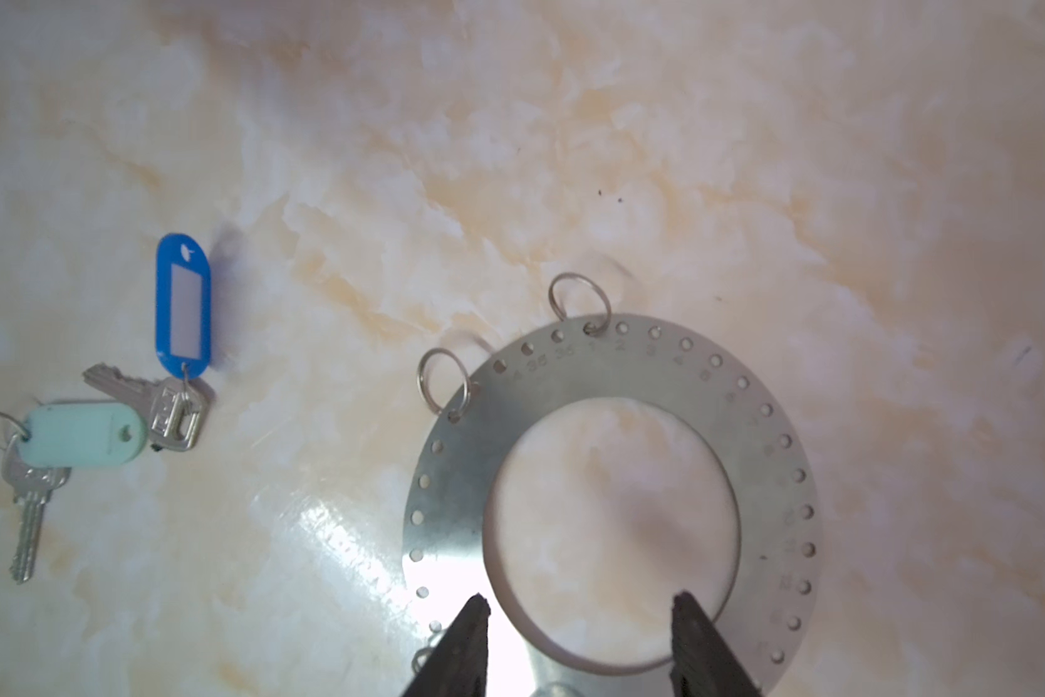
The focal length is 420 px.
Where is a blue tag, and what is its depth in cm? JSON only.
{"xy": [182, 267], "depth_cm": 15.0}
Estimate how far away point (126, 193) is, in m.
0.17
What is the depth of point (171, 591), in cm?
15.6
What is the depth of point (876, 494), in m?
0.14
